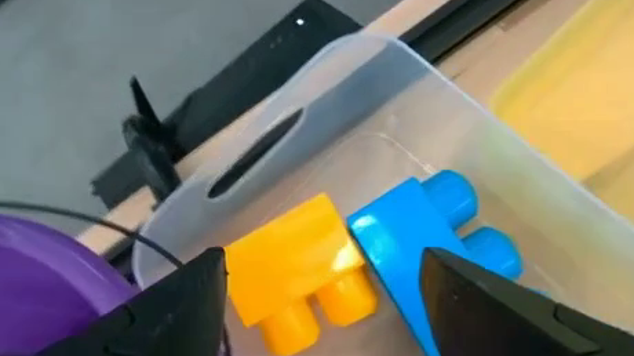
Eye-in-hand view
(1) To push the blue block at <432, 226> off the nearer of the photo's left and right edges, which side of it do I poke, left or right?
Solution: left
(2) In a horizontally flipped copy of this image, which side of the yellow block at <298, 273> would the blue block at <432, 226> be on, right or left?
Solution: left
